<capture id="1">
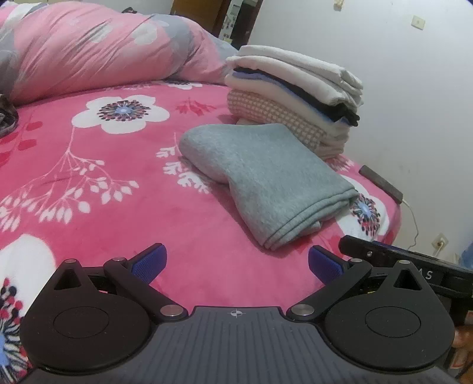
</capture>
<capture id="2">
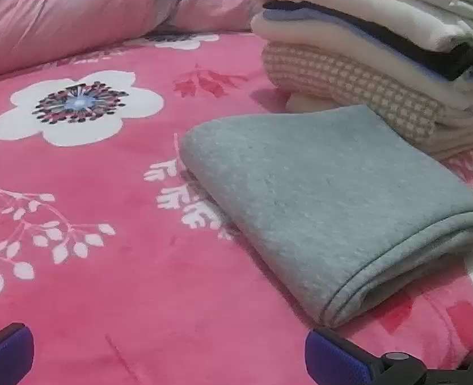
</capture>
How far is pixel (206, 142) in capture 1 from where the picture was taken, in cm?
Approx. 31.6 centimeters.

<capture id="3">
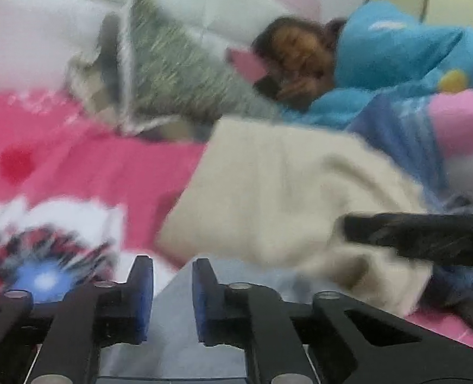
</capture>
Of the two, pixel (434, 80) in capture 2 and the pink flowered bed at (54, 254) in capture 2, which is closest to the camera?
The pink flowered bed at (54, 254) in capture 2.

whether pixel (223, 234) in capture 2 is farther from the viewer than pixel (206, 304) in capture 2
Yes.

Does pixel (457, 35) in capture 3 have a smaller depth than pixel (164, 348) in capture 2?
No.

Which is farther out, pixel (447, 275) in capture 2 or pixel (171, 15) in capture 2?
Pixel (171, 15) in capture 2.

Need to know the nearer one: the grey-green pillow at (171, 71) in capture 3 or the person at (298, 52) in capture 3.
The grey-green pillow.

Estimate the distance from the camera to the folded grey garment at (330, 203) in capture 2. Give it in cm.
Approx. 33.2 centimeters.

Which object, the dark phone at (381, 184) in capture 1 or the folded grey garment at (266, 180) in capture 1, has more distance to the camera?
The dark phone.

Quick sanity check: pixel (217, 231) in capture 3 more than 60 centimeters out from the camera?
No.

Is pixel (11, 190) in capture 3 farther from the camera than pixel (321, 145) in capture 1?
No.

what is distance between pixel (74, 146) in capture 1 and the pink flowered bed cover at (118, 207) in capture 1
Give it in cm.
Approx. 18.6 centimeters.

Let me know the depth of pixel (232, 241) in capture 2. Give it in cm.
Approx. 34.0 centimeters.

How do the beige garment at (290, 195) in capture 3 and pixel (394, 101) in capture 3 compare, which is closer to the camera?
The beige garment at (290, 195) in capture 3.

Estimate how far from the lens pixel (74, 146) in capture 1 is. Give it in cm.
Approx. 30.5 centimeters.

